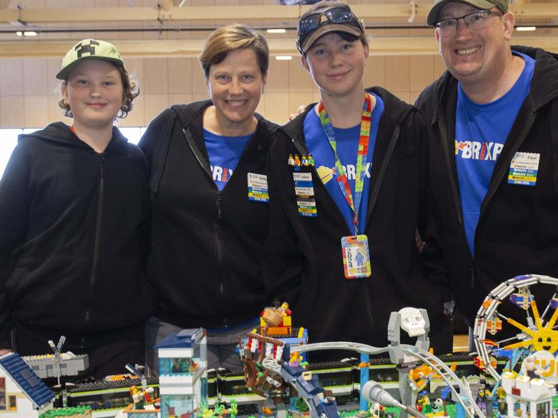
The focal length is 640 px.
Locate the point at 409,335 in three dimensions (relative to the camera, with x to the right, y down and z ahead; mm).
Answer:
(422, 409, 2052)

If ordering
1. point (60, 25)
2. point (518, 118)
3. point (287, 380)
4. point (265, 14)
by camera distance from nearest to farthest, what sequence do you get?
point (287, 380), point (518, 118), point (265, 14), point (60, 25)

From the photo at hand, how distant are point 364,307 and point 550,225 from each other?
80cm

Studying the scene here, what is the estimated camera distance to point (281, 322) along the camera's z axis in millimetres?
2216

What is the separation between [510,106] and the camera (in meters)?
2.58

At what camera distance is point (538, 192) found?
8.11 feet

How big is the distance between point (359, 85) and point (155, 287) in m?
1.28

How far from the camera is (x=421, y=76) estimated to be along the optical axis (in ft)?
66.5

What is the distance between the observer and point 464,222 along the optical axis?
2.58 metres

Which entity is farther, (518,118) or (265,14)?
(265,14)

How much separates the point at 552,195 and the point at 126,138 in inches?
75.4

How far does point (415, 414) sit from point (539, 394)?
36 cm

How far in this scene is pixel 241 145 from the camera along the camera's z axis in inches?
116

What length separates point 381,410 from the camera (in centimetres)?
205

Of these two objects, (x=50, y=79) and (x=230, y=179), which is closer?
(x=230, y=179)

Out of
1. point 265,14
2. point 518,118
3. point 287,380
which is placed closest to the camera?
point 287,380

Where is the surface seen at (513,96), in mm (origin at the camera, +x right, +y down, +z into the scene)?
(965, -464, 2590)

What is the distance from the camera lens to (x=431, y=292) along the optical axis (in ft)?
8.67

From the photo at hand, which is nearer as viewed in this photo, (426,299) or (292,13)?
(426,299)

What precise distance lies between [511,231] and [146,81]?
1948 centimetres

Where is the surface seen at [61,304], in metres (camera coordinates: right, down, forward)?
(-0.91, 0.40, 2.72)

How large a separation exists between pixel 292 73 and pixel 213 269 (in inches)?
715

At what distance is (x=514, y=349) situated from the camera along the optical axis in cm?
210
